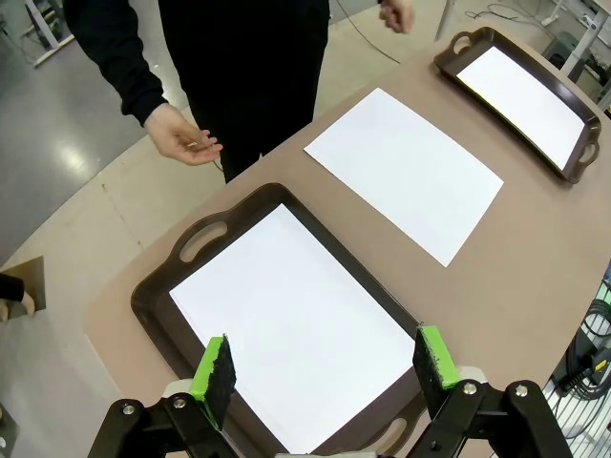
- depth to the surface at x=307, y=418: 415 mm
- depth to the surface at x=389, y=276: 489 mm
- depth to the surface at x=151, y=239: 1476 mm
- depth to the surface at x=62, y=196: 1580 mm
